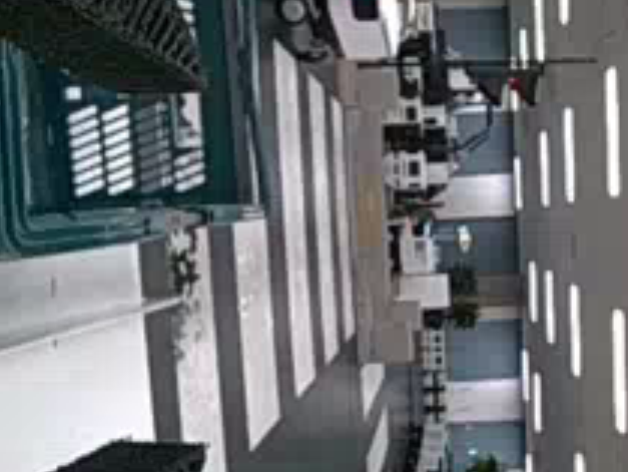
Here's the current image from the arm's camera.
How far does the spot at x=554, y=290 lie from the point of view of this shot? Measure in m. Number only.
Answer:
9.85
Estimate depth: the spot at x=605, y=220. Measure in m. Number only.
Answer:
6.49
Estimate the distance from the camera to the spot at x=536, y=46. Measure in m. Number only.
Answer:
10.33
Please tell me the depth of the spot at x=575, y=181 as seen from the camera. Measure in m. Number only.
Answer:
7.96
